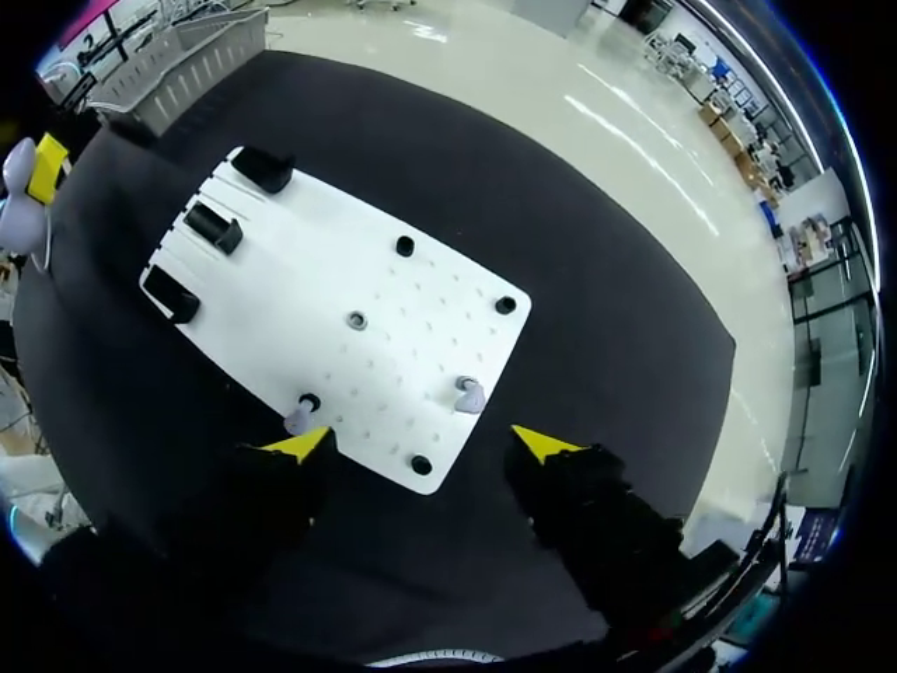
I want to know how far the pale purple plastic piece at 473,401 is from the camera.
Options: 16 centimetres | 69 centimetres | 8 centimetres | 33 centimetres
16 centimetres
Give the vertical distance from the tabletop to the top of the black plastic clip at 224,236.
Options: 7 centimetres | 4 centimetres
4 centimetres
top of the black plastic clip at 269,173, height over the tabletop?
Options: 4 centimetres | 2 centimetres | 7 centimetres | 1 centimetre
4 centimetres
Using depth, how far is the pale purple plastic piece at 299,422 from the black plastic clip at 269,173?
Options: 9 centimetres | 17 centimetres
17 centimetres
